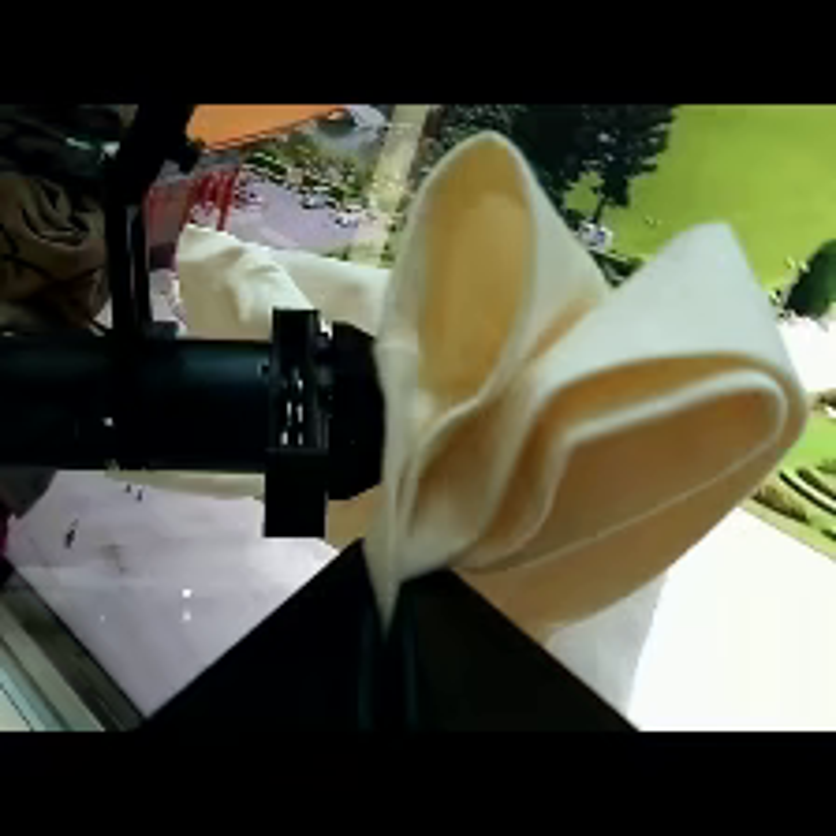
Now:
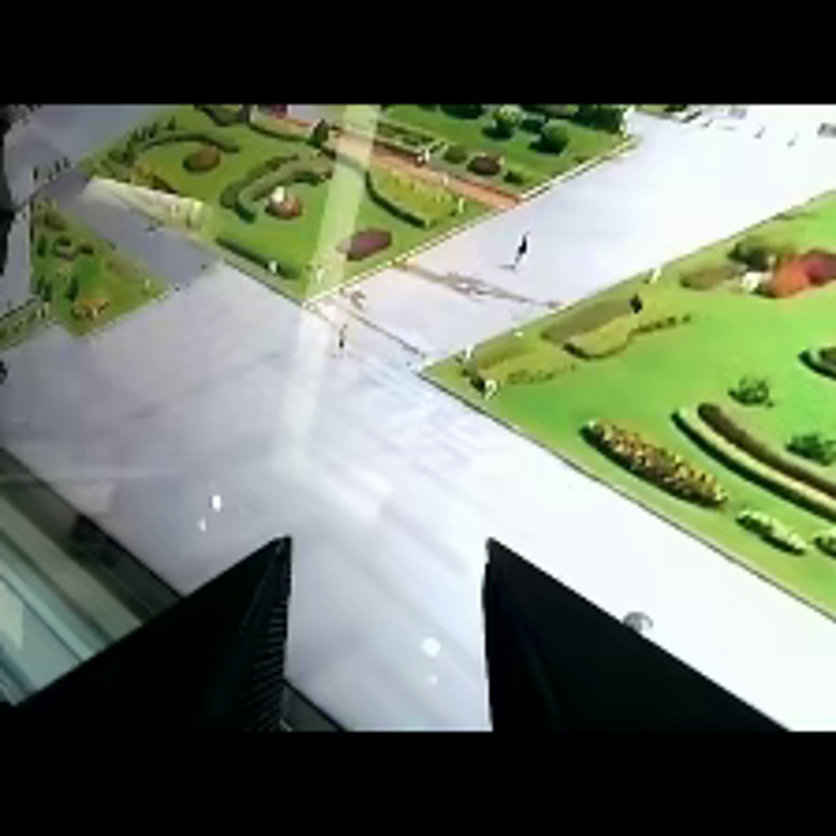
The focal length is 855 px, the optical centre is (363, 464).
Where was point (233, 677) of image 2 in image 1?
on the gripper
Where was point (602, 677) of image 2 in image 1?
on the gripper
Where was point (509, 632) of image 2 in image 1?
on the gripper
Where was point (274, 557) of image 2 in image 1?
on the gripper
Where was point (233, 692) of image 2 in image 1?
on the gripper
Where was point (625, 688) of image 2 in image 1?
on the gripper
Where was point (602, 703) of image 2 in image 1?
on the gripper
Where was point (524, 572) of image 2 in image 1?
on the gripper
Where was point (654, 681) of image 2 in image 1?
on the gripper
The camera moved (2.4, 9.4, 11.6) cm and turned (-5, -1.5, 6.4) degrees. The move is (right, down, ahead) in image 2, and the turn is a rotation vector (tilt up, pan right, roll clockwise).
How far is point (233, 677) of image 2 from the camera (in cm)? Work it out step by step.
Match in image 1: it moves with the camera, so can't triangulate
Depth by eye ≈ 12.5 cm
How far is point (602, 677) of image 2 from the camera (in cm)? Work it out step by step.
Match in image 1: it moves with the camera, so can't triangulate
Depth by eye ≈ 11.0 cm
